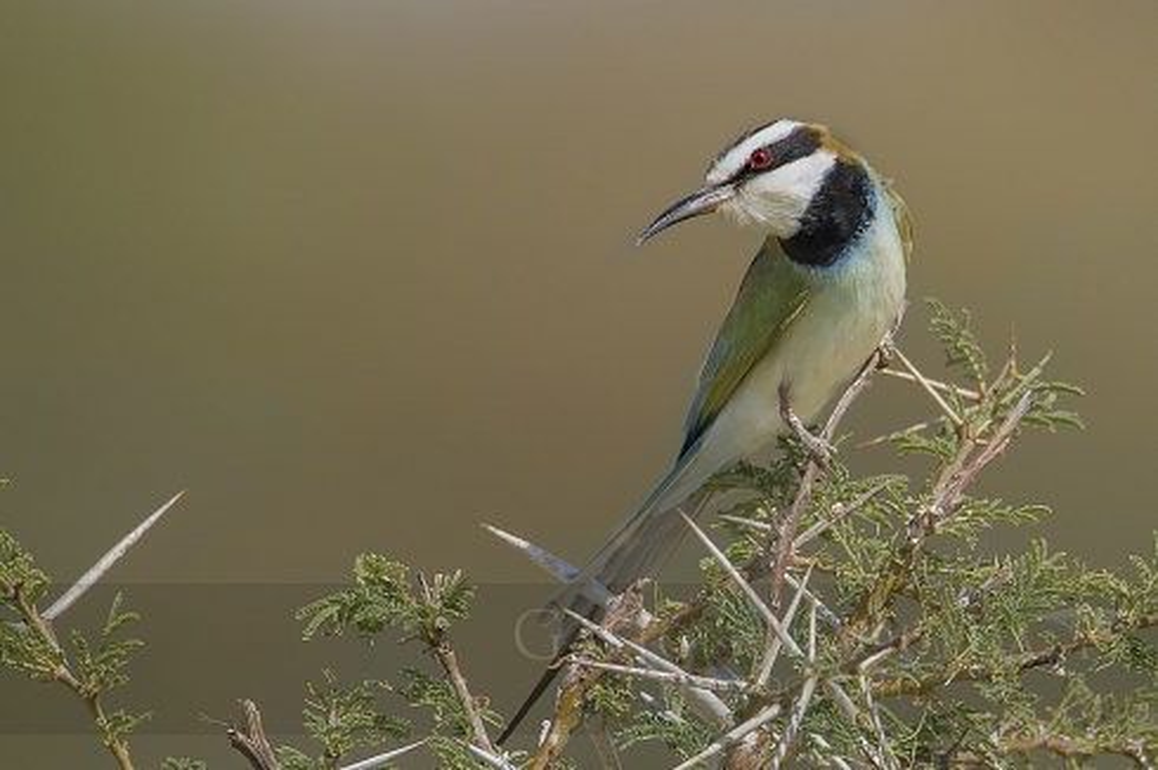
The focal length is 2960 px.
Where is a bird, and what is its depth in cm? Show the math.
Position in the image: (766, 329)
Edges: (502, 740), (856, 154)
Apparent size = √((856 − 502)² + (740 − 154)²) = 685 px
Real size ≈ 18.3 cm
Depth = focal length × real size / apparent size = 2960 × 18.3 / 685 = 79.1 cm
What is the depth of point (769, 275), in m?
0.81
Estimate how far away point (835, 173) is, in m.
0.79
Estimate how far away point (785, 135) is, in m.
0.78
